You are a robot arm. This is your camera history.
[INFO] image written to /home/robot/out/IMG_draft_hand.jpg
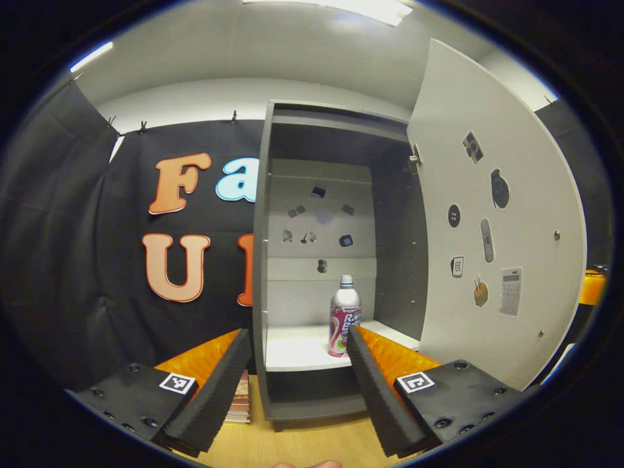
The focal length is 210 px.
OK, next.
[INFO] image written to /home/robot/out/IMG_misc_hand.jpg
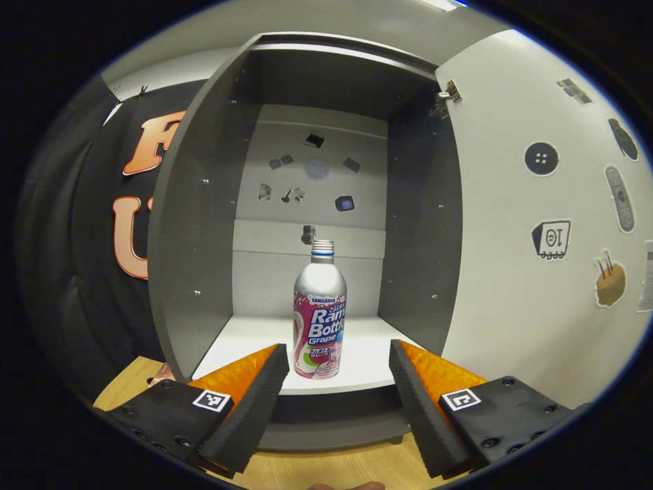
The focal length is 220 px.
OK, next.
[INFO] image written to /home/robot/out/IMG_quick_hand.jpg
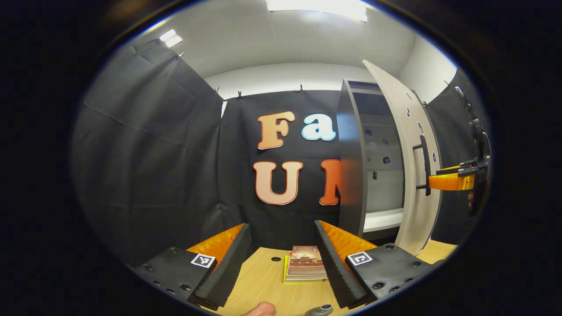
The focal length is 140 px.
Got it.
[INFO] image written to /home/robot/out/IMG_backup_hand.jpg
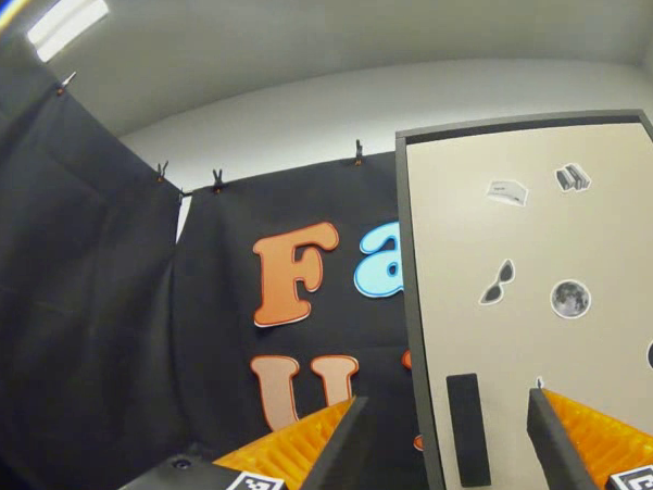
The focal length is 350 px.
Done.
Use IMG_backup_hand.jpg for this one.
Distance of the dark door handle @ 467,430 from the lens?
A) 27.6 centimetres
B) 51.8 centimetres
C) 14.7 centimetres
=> A)
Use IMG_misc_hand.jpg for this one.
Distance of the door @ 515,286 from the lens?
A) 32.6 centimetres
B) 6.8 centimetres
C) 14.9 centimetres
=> C)
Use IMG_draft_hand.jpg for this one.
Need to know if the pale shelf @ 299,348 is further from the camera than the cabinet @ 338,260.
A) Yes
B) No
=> B)
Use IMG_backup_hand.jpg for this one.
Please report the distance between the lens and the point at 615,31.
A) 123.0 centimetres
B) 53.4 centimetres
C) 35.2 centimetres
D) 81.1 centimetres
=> A)
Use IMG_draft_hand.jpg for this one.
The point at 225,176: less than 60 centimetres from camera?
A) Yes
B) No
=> B)
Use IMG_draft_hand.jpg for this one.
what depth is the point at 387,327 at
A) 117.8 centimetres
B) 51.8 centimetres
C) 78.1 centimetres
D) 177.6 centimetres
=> B)
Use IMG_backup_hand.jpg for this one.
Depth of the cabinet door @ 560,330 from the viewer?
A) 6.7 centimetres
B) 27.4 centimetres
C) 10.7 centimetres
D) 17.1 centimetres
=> B)
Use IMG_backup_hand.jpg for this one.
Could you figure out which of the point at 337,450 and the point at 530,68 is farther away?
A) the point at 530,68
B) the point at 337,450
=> A)
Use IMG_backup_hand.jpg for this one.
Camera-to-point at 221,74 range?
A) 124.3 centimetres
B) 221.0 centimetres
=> B)
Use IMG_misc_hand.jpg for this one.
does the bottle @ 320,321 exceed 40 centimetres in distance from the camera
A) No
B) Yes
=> A)
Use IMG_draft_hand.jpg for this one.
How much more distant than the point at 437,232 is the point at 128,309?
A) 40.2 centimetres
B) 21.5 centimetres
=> B)
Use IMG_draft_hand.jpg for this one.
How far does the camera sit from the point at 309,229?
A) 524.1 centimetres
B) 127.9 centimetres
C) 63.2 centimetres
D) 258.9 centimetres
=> C)
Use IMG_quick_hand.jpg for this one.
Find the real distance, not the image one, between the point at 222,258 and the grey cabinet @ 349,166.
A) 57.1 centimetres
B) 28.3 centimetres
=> A)
